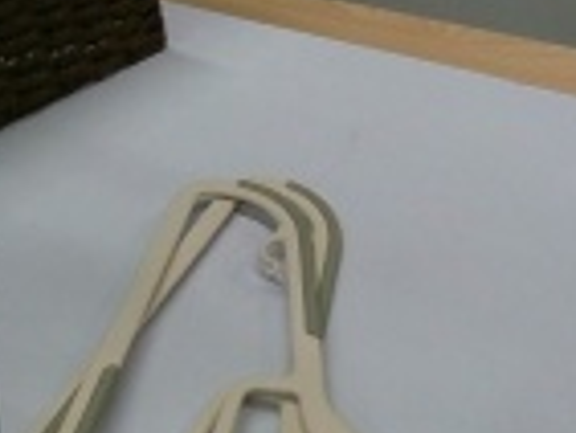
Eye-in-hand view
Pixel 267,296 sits 38 centimetres from the camera.
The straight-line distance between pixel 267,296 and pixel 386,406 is 8 centimetres.
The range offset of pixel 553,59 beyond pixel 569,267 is 20 centimetres.
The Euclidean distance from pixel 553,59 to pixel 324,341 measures 31 centimetres.
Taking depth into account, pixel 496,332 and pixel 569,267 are 5 centimetres apart.
